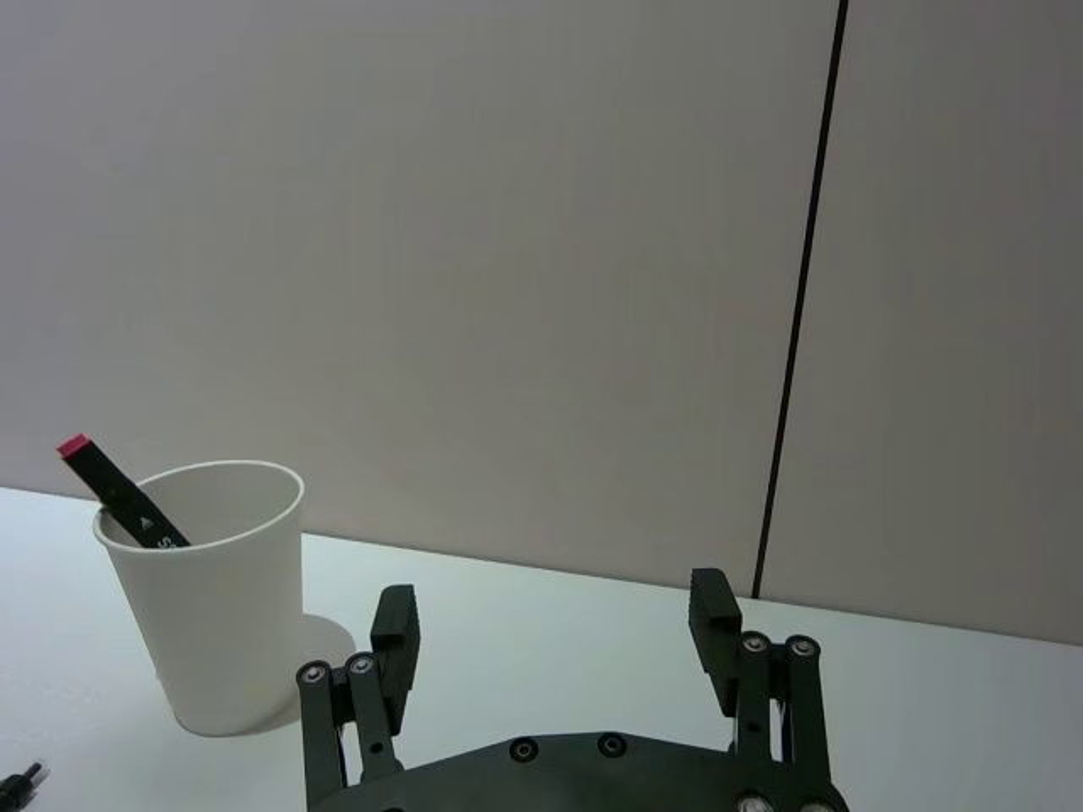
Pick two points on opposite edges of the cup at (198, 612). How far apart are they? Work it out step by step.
Real size ≈ 13.2 cm
Edges: (198, 464), (198, 735)
Size in the image = 735 − 464 = 271 px
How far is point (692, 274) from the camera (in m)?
0.37
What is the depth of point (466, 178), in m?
0.38
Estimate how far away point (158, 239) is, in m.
0.45
